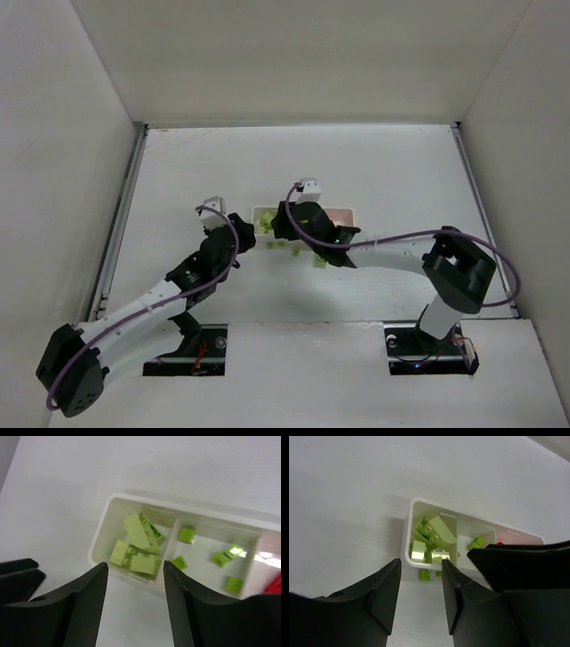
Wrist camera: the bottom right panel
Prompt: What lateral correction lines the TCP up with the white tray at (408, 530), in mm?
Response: 22 mm left

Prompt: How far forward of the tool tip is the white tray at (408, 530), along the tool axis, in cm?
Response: 7.2 cm

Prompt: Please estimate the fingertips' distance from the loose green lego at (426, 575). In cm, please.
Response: 12.9 cm

